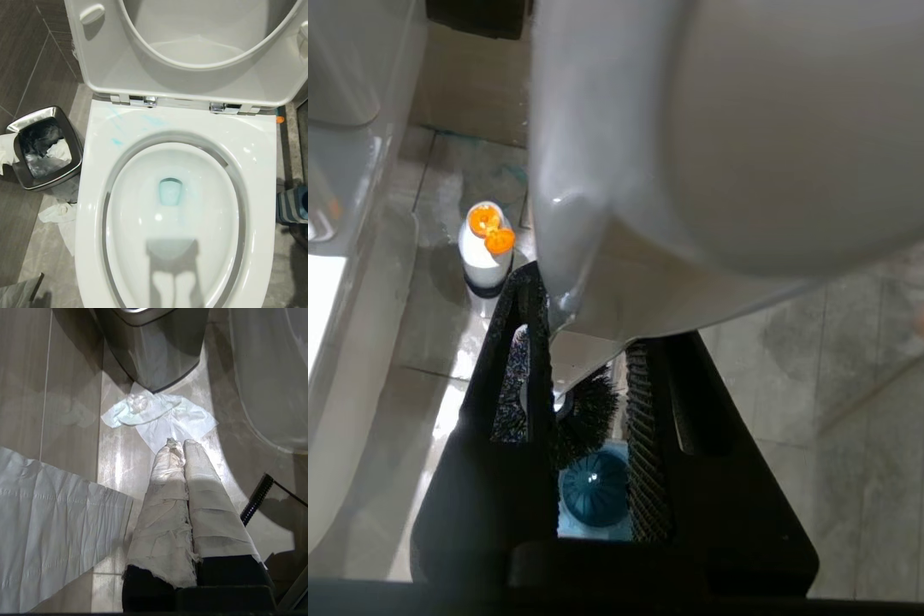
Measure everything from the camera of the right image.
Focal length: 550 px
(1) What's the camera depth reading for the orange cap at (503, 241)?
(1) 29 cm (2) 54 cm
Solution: (2) 54 cm
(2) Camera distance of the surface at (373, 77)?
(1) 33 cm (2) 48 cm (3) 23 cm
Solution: (1) 33 cm
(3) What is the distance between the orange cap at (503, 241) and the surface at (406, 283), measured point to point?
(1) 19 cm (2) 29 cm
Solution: (2) 29 cm
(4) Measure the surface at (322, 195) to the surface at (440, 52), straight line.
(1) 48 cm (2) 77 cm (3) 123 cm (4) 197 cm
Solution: (1) 48 cm
